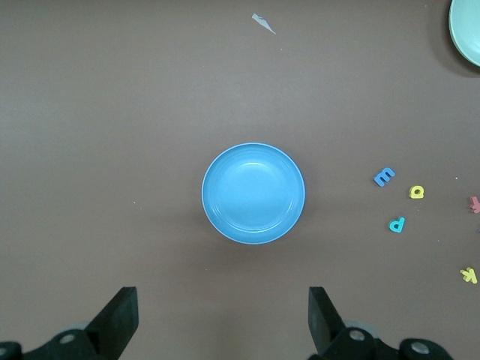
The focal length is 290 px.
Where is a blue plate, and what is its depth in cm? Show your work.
Pixel: (252, 187)
Endpoints: (202, 193), (304, 193)
Span in pixels = 304 - 202 = 102 px
Real span: about 19.6 cm
Depth = focal length * real span / span in pixels = 290 * 19.6 / 102 = 55.7 cm
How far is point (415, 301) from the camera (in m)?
0.596
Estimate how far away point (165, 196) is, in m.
0.586
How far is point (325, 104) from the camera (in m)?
0.551
